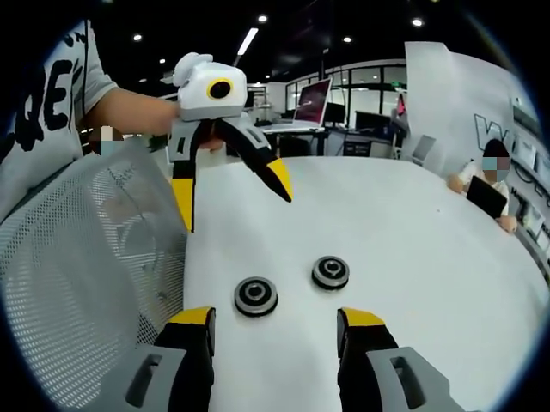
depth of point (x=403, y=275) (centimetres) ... 19.7
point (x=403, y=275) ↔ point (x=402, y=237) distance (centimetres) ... 9.7
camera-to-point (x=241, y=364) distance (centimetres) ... 11.9
